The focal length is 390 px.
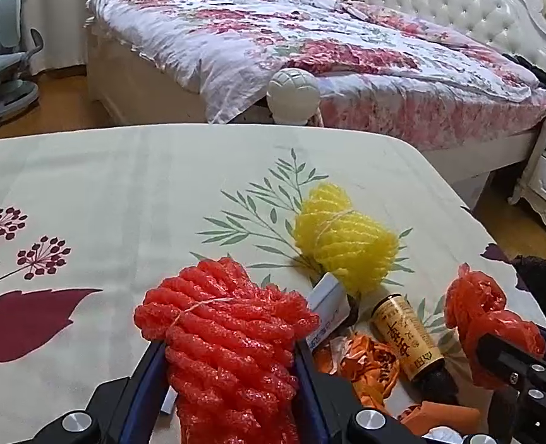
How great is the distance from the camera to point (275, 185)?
34.7 cm

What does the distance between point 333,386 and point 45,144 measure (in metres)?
0.398

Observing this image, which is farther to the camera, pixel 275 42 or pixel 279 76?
pixel 275 42

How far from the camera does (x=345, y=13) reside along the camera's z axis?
2016 mm

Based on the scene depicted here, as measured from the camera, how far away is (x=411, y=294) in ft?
0.860

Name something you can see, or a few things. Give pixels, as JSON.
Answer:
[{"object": "red foam net", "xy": [230, 365]}]

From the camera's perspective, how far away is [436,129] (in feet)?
3.375

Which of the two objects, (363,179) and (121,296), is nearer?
(121,296)

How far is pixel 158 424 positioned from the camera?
0.531 ft

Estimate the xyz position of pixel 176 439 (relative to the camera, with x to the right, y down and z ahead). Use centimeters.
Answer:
(-4.3, 10.2, 15.8)

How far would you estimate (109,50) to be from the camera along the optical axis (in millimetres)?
1517

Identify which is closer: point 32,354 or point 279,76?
point 32,354

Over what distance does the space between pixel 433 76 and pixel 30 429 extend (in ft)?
3.723

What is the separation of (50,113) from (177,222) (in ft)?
6.998

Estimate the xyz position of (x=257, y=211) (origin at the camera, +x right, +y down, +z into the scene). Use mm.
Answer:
(-12, -8, 310)

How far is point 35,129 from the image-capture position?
1757mm

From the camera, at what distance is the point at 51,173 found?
318 mm

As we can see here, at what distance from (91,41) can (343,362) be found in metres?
2.201
